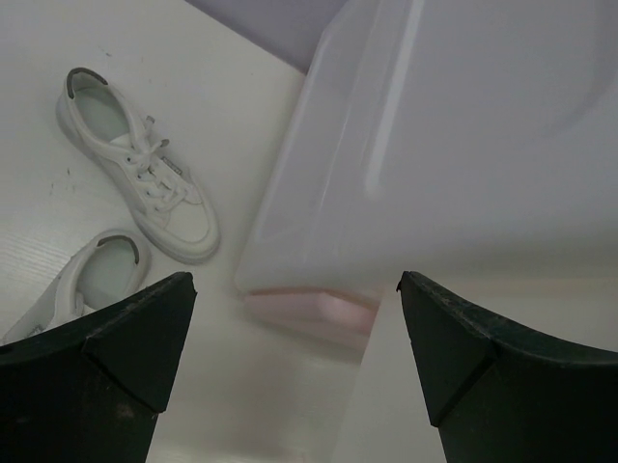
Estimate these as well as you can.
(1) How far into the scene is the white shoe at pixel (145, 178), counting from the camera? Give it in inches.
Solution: Around 15.6 inches.
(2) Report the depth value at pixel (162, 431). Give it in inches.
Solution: Around 16.9 inches.
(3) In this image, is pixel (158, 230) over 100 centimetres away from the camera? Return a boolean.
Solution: False
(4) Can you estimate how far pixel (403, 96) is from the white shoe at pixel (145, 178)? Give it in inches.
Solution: Around 11.2 inches.
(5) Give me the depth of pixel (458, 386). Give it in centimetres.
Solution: Around 9.2 centimetres.
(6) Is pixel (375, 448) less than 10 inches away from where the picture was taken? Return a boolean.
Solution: True
